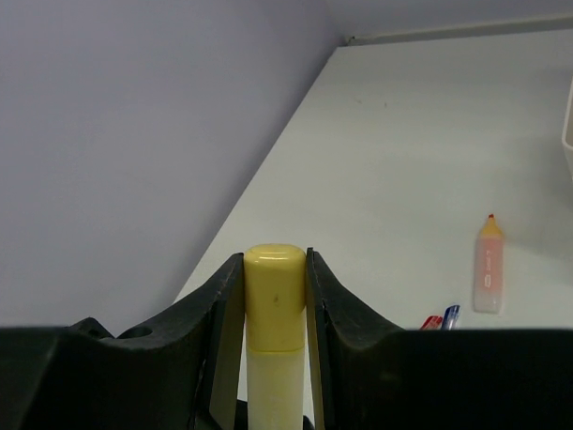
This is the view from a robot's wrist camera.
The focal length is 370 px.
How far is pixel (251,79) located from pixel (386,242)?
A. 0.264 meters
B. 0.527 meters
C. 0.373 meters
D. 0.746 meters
C
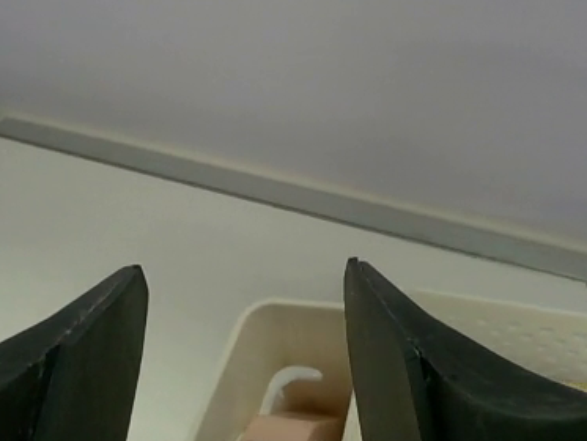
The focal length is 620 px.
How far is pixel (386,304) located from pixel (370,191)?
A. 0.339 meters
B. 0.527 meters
A
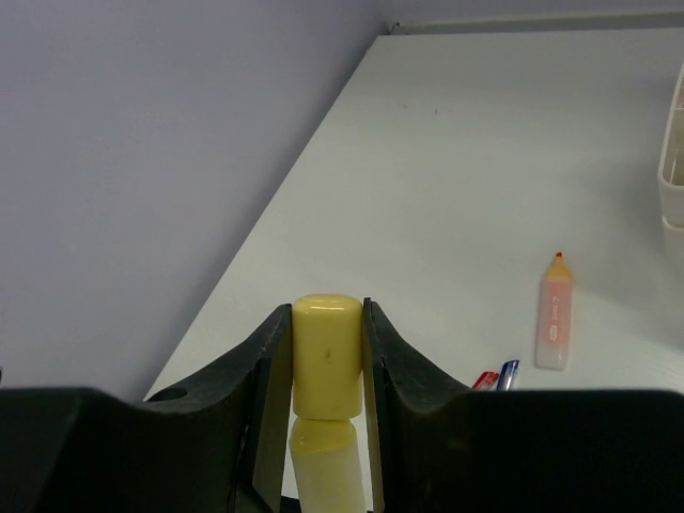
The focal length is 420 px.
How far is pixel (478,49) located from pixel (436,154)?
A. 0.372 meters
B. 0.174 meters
B
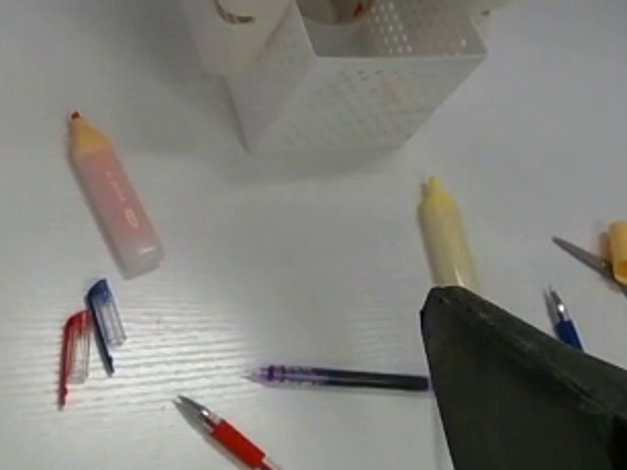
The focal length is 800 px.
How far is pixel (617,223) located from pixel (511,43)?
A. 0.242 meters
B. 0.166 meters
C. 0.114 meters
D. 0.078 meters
B
